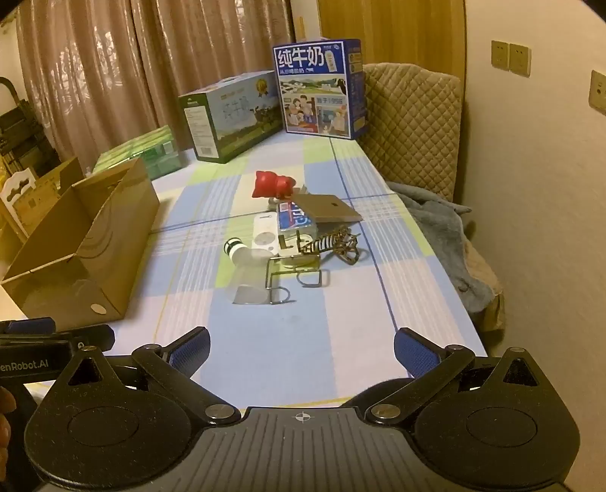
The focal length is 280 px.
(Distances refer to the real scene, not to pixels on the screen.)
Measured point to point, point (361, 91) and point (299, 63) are 182mm apart.
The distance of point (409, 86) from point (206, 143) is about 623mm.
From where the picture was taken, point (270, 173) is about 468mm away.
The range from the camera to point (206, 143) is 677mm.
